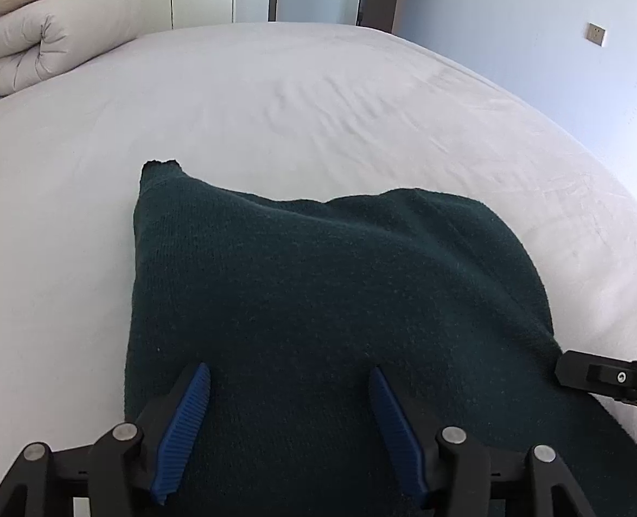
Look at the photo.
Give me the depth of point 518,329.
[a] 14.4 centimetres [b] 26.0 centimetres
a
Determine whether point 148,433 is positioned at a distance of less than 4 centimetres from the camera.
[a] Yes [b] No
b
Camera distance of point 556,355?
[a] 8.7 centimetres [b] 35.4 centimetres [c] 13.9 centimetres [d] 22.1 centimetres
c
Who is nearer to the camera, point 471,308 or point 287,124?
[a] point 471,308 [b] point 287,124
a
Could you check which is nearer to the camera, point 5,286 or point 150,341?
[a] point 5,286 [b] point 150,341
b
Please give distance of point 471,308 from point 148,433.
[a] 59.0 centimetres [b] 7.0 centimetres [c] 29.0 centimetres [d] 14.3 centimetres
d
How far from point 556,355 is point 5,286?
[a] 34.2 centimetres [b] 55.9 centimetres [c] 91.1 centimetres [d] 148.6 centimetres
a
